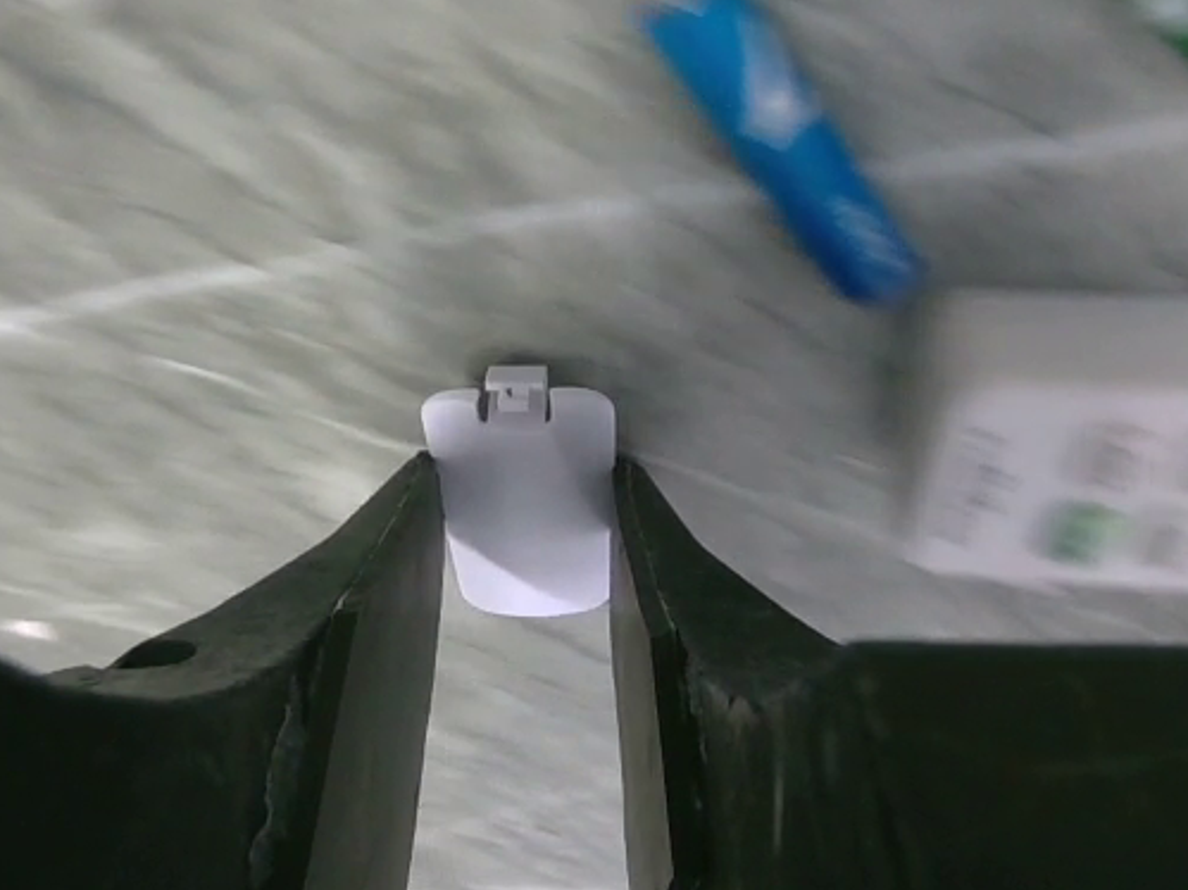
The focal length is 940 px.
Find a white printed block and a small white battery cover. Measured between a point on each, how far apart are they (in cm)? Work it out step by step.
White printed block: at (1115, 467), depth ≈ 11.0 cm
Small white battery cover: at (520, 527), depth ≈ 14.9 cm
Offset in the image plane ≈ 7.3 cm
Depth offset = 14.9 - 11.0 = 3.9 cm
Distance = sqrt(offset in the image plane^2 + depth offset^2) = sqrt(7.3^2 + 3.9^2) = 8.3 cm
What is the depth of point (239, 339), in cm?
14.1
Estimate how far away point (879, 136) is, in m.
0.107
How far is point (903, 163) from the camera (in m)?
0.108
